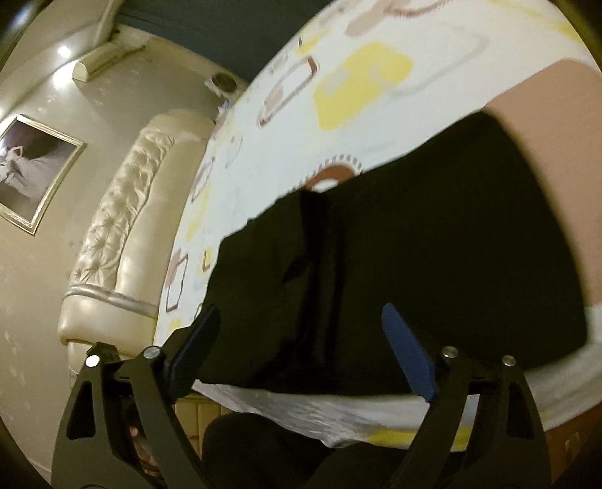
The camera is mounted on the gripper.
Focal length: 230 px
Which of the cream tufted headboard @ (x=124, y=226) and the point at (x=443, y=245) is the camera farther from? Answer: cream tufted headboard @ (x=124, y=226)
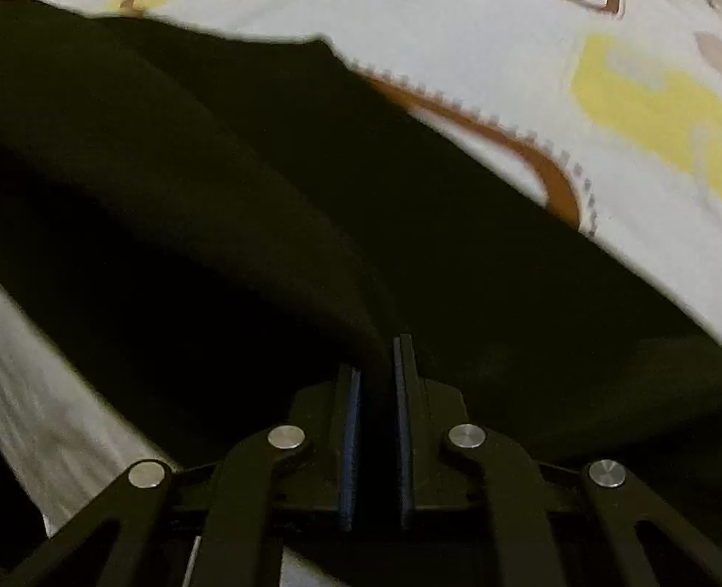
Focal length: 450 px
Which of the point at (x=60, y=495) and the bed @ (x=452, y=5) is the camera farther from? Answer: bed @ (x=452, y=5)
